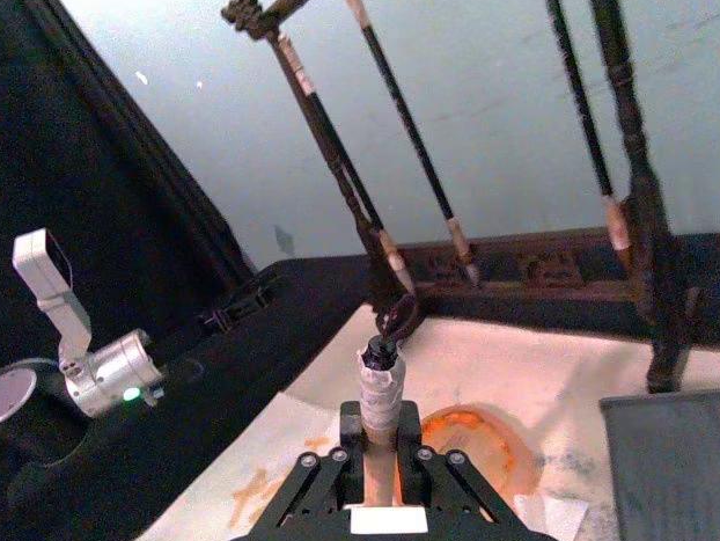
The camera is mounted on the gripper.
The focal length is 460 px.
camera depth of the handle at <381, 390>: 13.2 cm
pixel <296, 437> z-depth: 45.6 cm
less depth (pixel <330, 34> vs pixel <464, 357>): pixel <464, 357>
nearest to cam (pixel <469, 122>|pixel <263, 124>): pixel <469, 122>
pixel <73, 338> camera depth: 38.8 cm
